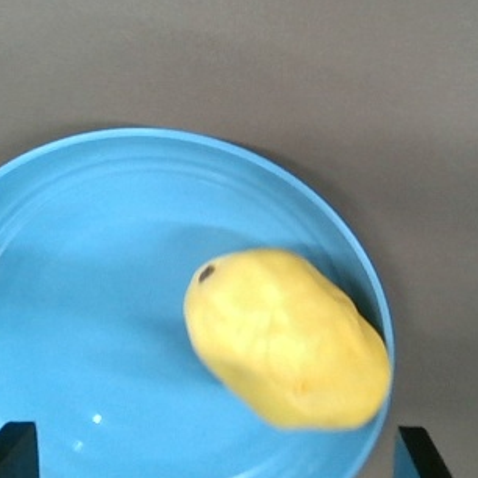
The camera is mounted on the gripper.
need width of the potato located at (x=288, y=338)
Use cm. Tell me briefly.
I'd say 5.5 cm.

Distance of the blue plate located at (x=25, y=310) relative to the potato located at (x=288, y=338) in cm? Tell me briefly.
~11.9 cm

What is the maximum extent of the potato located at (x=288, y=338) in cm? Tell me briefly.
Around 8.6 cm, longest side.

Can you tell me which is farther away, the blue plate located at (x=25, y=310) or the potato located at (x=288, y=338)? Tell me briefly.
The blue plate lies farther out.

